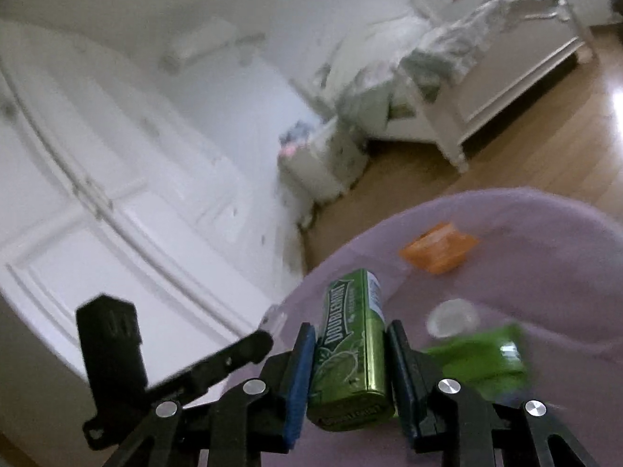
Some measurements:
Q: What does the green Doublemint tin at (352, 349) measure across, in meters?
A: 0.028 m.
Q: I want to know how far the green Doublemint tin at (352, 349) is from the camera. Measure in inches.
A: 4.3 in.
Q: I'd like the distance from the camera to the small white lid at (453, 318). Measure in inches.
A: 9.3 in.
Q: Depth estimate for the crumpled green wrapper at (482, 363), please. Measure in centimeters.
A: 18.3 cm.
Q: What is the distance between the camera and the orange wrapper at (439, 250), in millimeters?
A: 289 mm.
